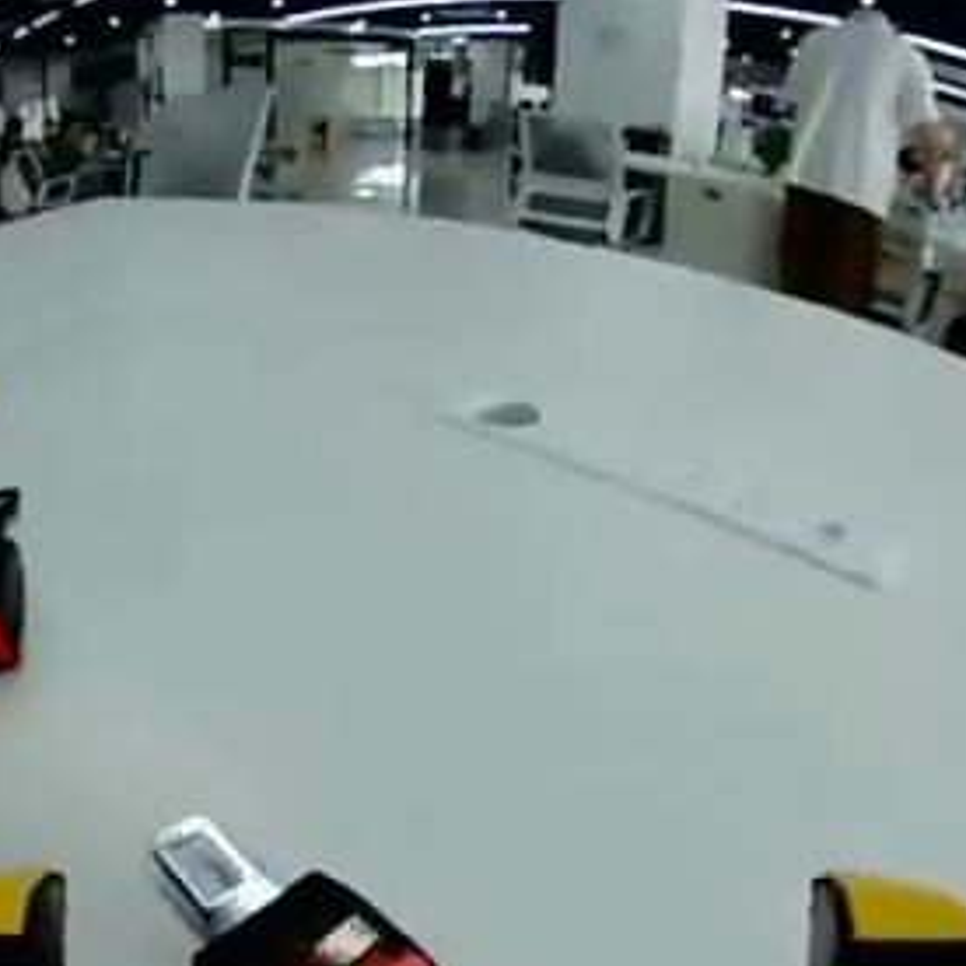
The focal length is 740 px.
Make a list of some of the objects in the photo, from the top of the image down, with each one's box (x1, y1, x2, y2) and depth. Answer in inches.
white square pillar: [147, 14, 210, 102], 207.9 in
white square pillar: [466, 35, 518, 130], 207.6 in
white office chair: [511, 112, 648, 248], 107.2 in
white office chair: [0, 147, 77, 217], 189.8 in
white office chair: [872, 189, 945, 336], 79.3 in
white power strip: [444, 406, 906, 592], 13.8 in

